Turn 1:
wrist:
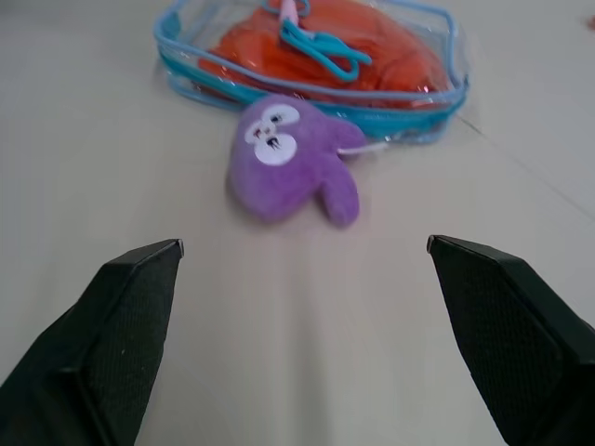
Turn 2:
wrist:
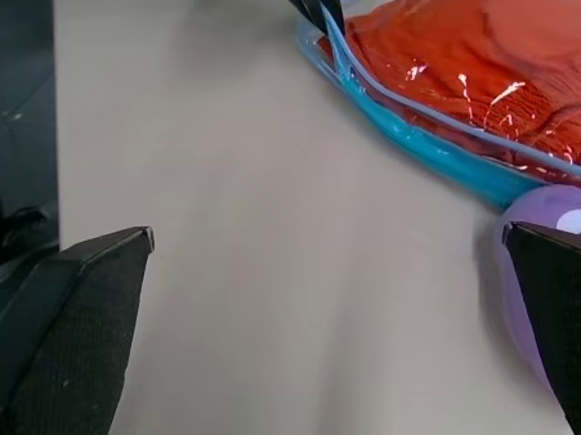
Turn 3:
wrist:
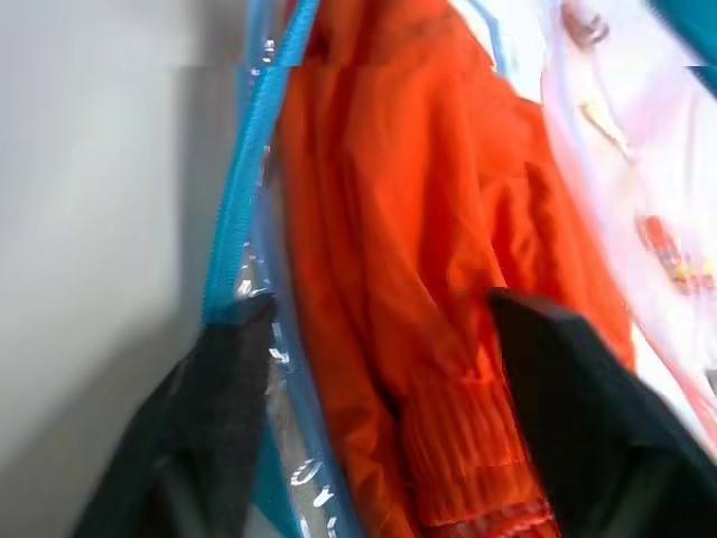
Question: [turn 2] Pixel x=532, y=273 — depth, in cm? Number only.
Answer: 9.1

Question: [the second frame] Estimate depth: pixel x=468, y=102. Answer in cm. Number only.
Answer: 26.7

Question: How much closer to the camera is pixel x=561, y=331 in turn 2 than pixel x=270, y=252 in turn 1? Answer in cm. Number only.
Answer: 14.6

